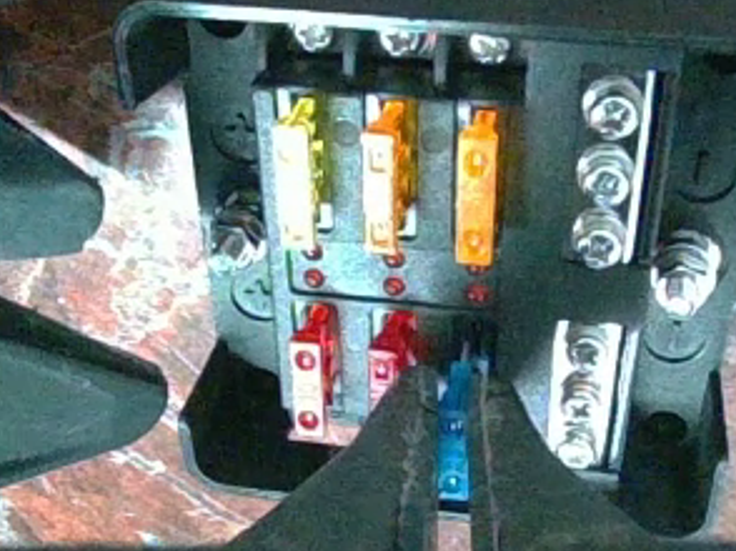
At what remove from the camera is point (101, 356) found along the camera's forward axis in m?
0.13

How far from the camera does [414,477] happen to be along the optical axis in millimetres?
101

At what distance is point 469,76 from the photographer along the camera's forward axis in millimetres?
134

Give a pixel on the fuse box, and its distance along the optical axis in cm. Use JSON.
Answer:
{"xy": [459, 224], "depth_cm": 13.6}

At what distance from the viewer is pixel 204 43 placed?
0.15 metres

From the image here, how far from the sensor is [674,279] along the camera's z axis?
0.14 m

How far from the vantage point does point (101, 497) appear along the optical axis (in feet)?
0.75

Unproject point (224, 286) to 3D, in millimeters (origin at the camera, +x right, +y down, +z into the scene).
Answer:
(-24, 2, 169)

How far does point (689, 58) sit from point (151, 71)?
0.243 ft

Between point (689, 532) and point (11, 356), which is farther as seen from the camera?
point (689, 532)

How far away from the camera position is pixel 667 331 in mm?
154

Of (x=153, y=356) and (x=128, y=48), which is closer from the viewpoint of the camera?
(x=128, y=48)

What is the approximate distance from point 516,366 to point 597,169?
1.47 inches

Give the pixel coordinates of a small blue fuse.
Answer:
(456, 457)

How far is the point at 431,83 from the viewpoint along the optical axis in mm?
134

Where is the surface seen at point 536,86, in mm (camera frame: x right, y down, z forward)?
(22, -25, 127)

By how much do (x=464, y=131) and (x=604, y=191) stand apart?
21 mm

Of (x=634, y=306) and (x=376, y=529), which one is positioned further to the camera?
(x=634, y=306)

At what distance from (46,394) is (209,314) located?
0.225 ft
